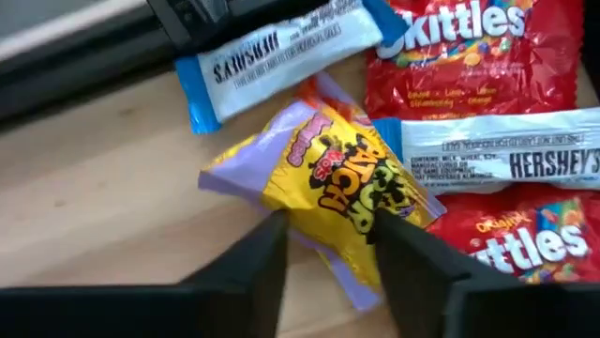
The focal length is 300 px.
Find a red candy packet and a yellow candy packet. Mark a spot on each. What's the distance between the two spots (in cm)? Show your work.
Red candy packet: pixel (486, 60), depth ~ 11.5 cm
Yellow candy packet: pixel (317, 167), depth ~ 9.9 cm
Difference in the image plane ~ 7.7 cm
Depth difference = 11.5 - 9.9 = 1.6 cm
Distance = sqrt(difference in the image plane**2 + depth difference**2) = sqrt(7.7**2 + 1.6**2) = 7.9 cm
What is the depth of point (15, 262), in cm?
13.6
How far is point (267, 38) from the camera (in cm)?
11.7
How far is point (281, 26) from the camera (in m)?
0.117
